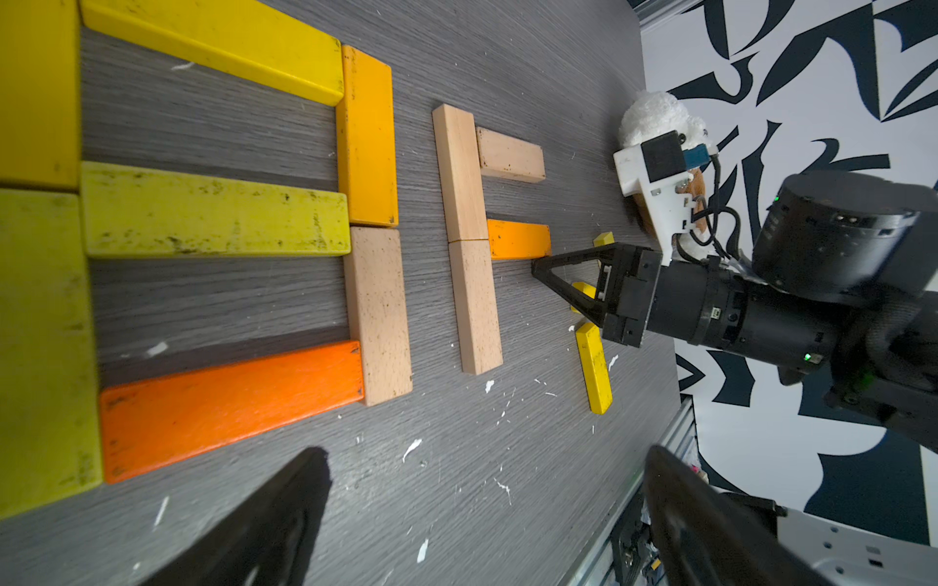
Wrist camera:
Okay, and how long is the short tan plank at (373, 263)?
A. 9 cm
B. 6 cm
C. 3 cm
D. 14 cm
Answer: A
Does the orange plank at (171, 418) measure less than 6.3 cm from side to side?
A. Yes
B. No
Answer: A
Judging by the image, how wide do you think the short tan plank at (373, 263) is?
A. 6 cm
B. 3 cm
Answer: B
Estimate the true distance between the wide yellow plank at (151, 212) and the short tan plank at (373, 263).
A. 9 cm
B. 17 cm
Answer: A
